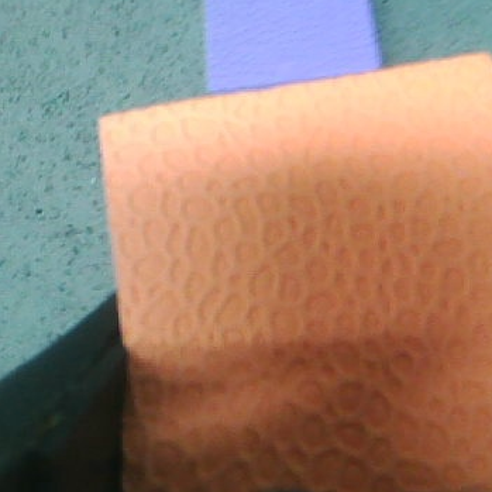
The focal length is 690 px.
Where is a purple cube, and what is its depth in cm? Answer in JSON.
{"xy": [291, 11], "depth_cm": 24.8}
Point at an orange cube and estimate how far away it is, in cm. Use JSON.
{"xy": [330, 289], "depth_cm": 9.3}
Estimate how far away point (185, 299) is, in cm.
9.1
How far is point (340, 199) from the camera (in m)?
0.096
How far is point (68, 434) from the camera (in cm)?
7.3
